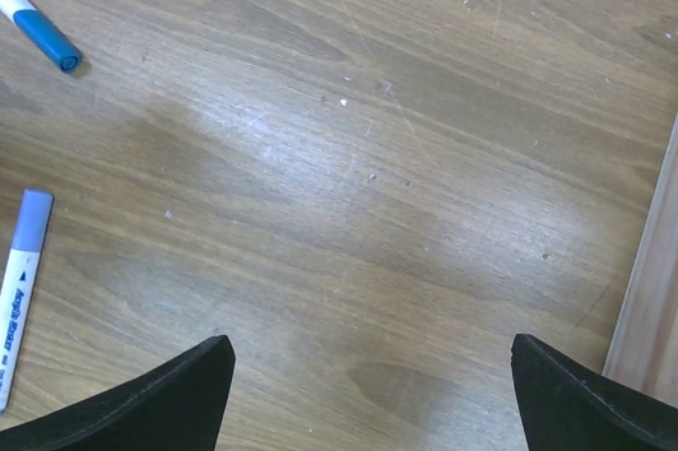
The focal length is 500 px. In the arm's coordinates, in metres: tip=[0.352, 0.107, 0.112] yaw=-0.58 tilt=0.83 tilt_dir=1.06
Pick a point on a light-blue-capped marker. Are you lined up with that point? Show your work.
Light-blue-capped marker: pixel (47, 43)
Where the gripper would land if lowered vertically: (390, 312)
Offset right in the picture ≈ -0.161 m
Offset up in the picture ≈ 0.130 m
Picture right, in the arm's axes = (cos(yaw), sin(yaw)) = (cos(-0.58), sin(-0.58)) = (0.836, -0.548)
Picture up, in the arm's axes = (-sin(yaw), cos(yaw)) = (0.548, 0.836)
Move = offset right × picture right + offset up × picture up = -0.161 × (0.836, -0.548) + 0.130 × (0.548, 0.836) = (-0.063, 0.197) m
Target = tip + move = (0.352, 0.107) + (-0.063, 0.197) = (0.289, 0.304) m
Distance to move = √((-0.063)² + 0.197²) = 0.207 m
Lined up (within 0.02 m)? 0.207 ≥ 0.02, so no
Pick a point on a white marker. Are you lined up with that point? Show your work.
White marker: pixel (36, 205)
Where the gripper would land if lowered vertically: (390, 312)
Offset right in the picture ≈ -0.175 m
Offset up in the picture ≈ 0.054 m
Picture right, in the arm's axes = (cos(yaw), sin(yaw)) = (cos(-0.58), sin(-0.58)) = (0.836, -0.548)
Picture up, in the arm's axes = (-sin(yaw), cos(yaw)) = (0.548, 0.836)
Move = offset right × picture right + offset up × picture up = -0.175 × (0.836, -0.548) + 0.054 × (0.548, 0.836) = (-0.117, 0.141) m
Target = tip + move = (0.352, 0.107) + (-0.117, 0.141) = (0.235, 0.248) m
Distance to move = √((-0.117)² + 0.141²) = 0.183 m
Lined up (within 0.02 m)? 0.183 ≥ 0.02, so no
